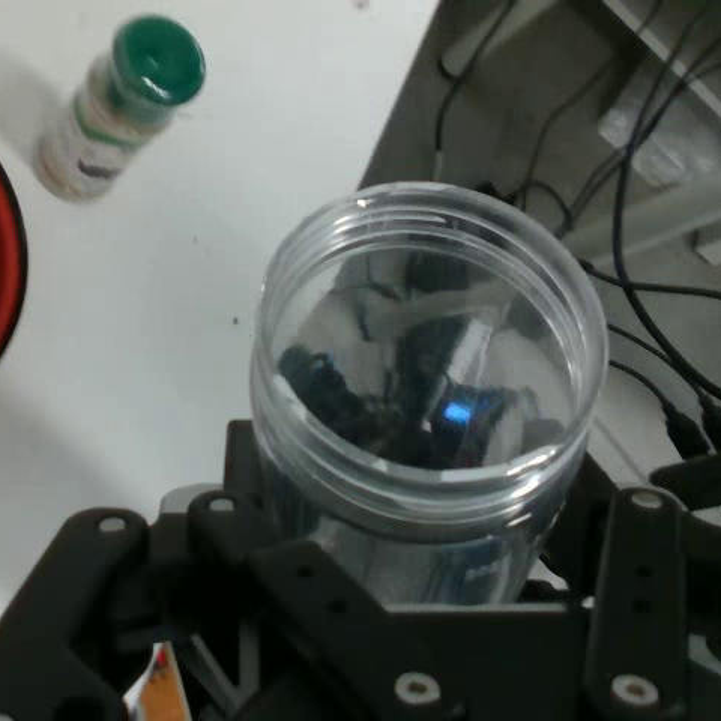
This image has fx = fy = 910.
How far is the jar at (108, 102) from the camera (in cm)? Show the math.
Physical size: about 3.3 cm
Opposite edges: (84, 83), (153, 137)
Apparent size = sqrt((153 - 84)^2 + (137 - 83)^2) = 88 px
Distance from the camera = focal length * physical size / apparent size = 910 * 3.3 / 88 = 34.1 cm
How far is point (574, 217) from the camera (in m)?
1.364
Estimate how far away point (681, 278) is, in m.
1.477
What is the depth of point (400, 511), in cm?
14.8
